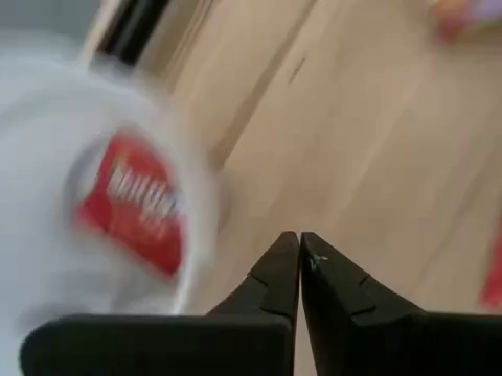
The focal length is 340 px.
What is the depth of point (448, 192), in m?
0.224
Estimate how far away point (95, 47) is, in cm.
23.5
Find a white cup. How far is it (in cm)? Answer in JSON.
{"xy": [27, 179], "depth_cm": 23.7}
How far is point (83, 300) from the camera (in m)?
0.251
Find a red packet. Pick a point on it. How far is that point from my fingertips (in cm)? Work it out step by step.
Where the fingertips would meet: pixel (301, 250), depth ≈ 11.0 cm
Red packet: pixel (132, 198), depth ≈ 23.8 cm
Forward = object depth - fingertip depth = 23.8 - 11.0 = 12.8 cm
Right of the fingertips ≈ -10.7 cm
Down from the fingertips ≈ -1.3 cm
Straight-line distance = sqrt(forward^2 + right^2 + down^2) = sqrt(12.8^2 + (-10.7)^2 + (-1.3)^2) = 16.7 cm
